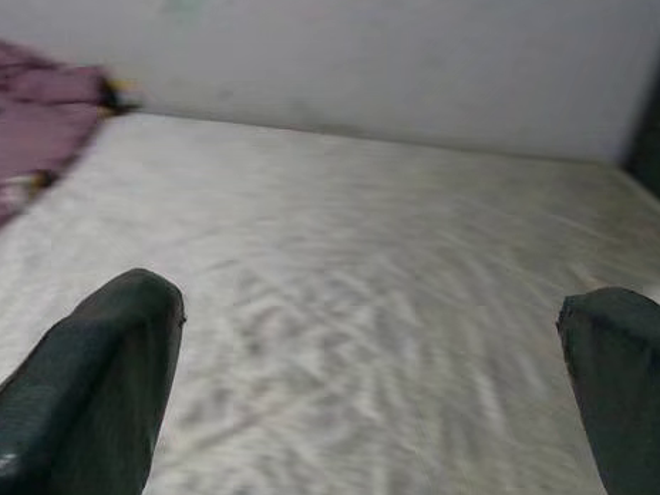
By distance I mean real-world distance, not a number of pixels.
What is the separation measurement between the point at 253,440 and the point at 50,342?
1.869ft

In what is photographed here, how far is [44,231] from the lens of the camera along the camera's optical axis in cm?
92.1

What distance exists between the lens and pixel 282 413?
641 mm

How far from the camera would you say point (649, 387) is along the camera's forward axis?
0.250 ft

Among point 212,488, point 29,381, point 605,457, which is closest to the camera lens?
point 29,381

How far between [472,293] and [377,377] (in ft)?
0.89

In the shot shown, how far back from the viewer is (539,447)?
64.4cm

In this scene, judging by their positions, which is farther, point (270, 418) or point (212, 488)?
point (270, 418)

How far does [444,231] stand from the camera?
1092mm

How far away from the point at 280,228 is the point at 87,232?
0.32m

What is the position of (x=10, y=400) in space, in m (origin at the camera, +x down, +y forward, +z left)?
(0.016, 0.060, 0.034)

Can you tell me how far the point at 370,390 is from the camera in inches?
27.21

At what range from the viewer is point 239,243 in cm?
95.7

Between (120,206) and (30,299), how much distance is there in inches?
11.38

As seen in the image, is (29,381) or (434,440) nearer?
(29,381)

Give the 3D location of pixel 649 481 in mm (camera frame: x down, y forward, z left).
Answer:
(31, 77, -43)

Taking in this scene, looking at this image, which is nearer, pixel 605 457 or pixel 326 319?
pixel 605 457

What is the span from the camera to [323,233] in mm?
1024

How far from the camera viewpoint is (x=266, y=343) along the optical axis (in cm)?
74.6

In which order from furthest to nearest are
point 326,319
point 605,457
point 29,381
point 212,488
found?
1. point 326,319
2. point 212,488
3. point 605,457
4. point 29,381

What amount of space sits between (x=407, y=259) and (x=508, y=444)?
0.40 metres

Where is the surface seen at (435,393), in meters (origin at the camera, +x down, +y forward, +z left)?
(0.179, 0.703, -0.129)

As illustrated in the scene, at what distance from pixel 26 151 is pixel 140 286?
116.5 centimetres
